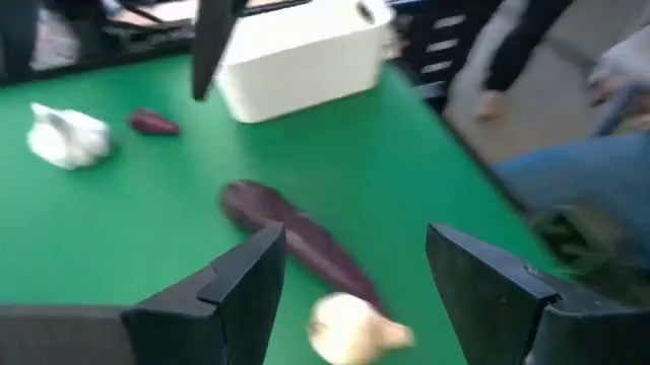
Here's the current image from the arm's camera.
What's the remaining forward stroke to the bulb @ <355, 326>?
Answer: Approximately 5.9 centimeters
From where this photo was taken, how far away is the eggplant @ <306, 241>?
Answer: Approximately 24.2 centimeters
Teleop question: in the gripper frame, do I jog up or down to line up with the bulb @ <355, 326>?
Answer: Down
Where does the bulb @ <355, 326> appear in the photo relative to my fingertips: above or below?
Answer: Below
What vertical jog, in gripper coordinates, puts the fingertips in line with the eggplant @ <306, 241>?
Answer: Down by 6.6 centimeters
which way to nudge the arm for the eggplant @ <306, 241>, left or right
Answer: Left
